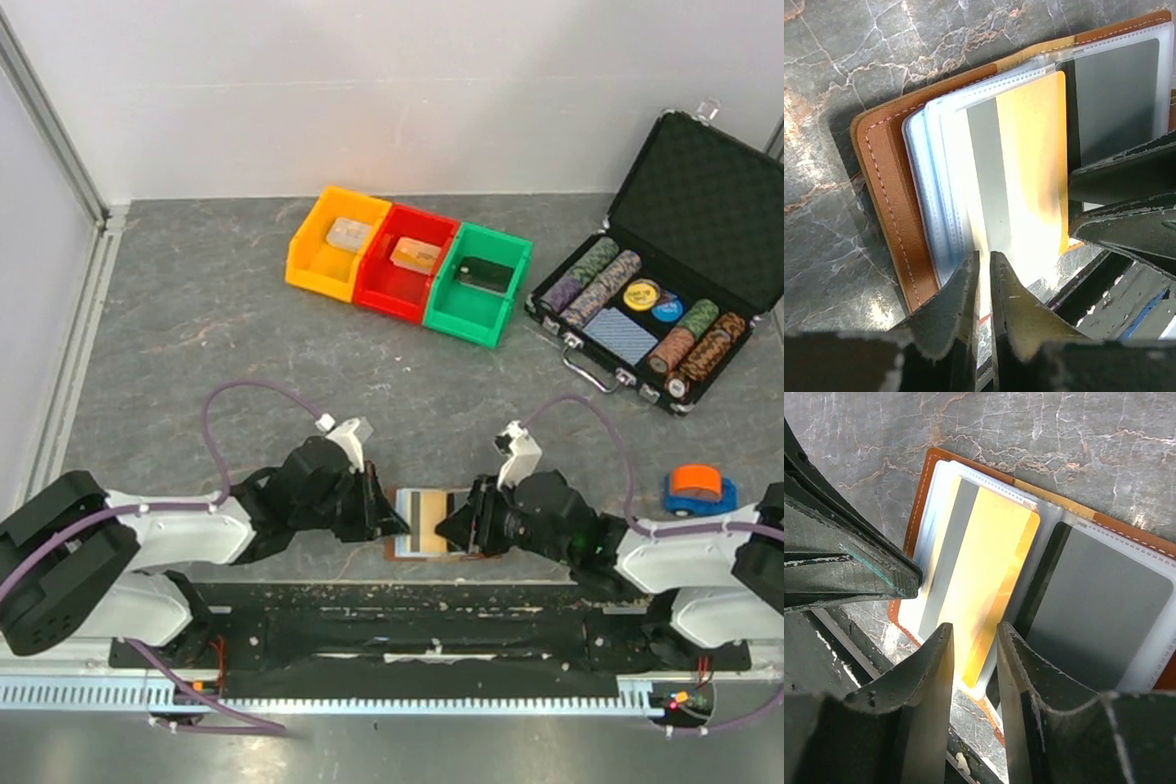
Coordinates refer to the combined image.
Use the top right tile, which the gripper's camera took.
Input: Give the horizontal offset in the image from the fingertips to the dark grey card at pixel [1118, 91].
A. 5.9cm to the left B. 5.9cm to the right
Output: B. 5.9cm to the right
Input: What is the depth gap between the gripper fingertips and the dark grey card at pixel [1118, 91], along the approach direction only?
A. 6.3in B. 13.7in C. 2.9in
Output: C. 2.9in
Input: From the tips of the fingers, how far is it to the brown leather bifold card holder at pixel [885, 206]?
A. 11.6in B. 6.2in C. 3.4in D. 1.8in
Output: D. 1.8in
